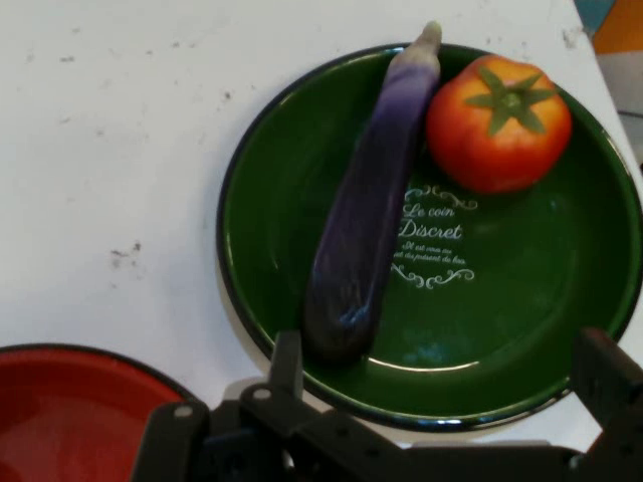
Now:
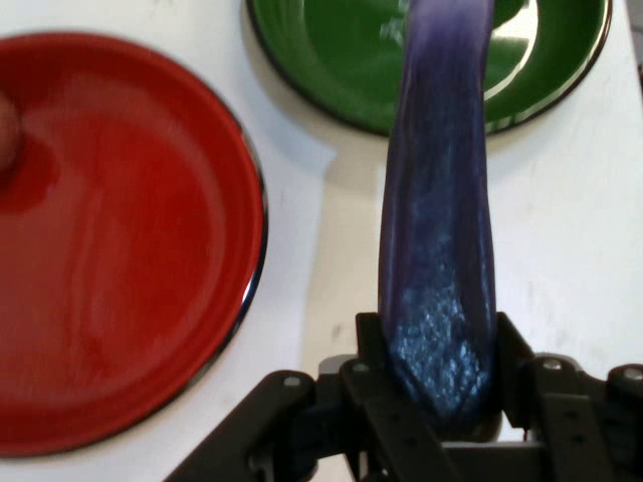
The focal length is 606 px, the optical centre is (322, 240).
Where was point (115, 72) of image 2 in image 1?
[72, 388]
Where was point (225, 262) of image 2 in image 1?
out of view
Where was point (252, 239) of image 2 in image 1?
out of view
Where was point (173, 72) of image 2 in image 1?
[143, 387]
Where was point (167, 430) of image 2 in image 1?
out of view
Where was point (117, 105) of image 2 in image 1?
[79, 424]
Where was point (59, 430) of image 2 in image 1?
out of view
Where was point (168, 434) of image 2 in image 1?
out of view
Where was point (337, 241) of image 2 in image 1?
out of view
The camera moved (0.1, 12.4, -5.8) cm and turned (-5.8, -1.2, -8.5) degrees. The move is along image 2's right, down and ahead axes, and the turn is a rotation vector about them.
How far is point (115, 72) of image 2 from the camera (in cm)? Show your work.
Match in image 1: (72, 388)
Lens distortion: small
Corrected for the turn = (72, 388) rotated by (5.8, 1.2, 8.5) degrees = (76, 287)
Parallax in y = 287 - 72 = 215 px
Pixels from centre = 287 - 240 = 47 px
Depth = (focal length × move down - pixels from centre × move ahead) / parallax = (606 × 12.4 - 47 × (-5.8)) / 215 = (7514.4 - (-272.6)) / 215 = 7787 / 215 = 36.2 cm
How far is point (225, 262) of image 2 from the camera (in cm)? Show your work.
Match in image 1: out of view, so can't triangulate
Depth by eye ≈ 34.3 cm
